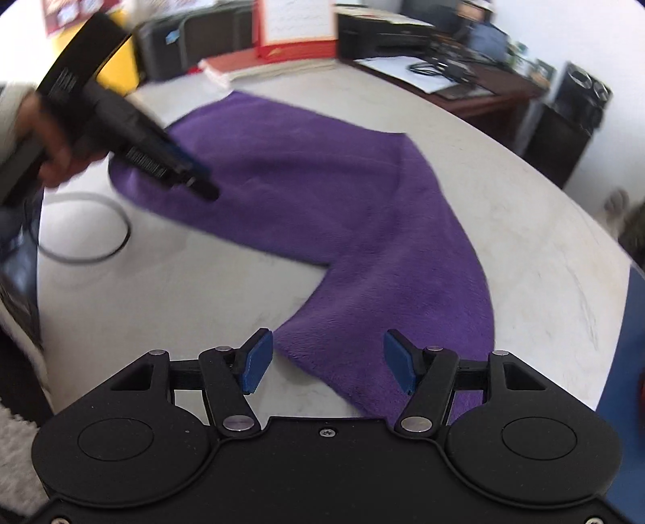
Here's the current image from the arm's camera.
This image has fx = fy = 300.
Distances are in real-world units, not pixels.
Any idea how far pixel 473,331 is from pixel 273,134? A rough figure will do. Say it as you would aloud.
Fourteen inches
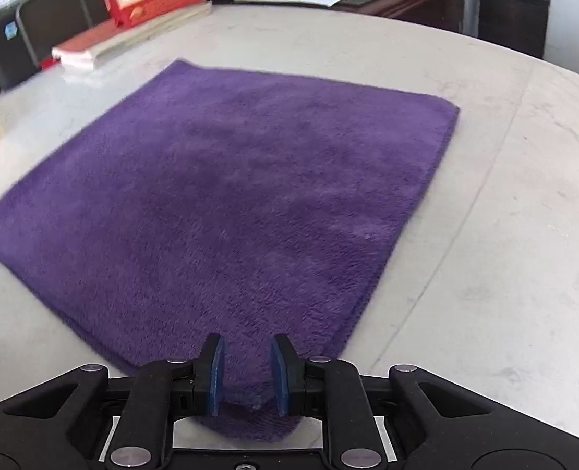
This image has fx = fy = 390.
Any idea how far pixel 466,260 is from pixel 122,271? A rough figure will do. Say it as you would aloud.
Eight inches
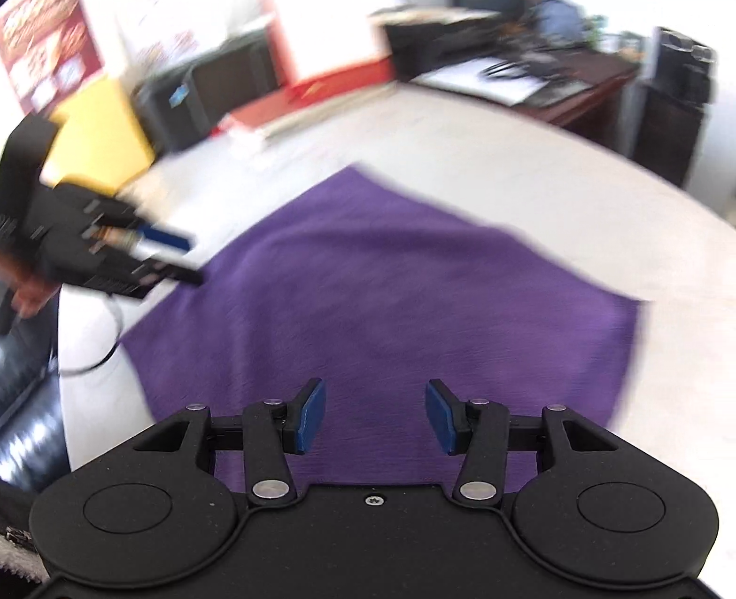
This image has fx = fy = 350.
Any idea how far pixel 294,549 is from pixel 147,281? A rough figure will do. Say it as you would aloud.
Ten inches
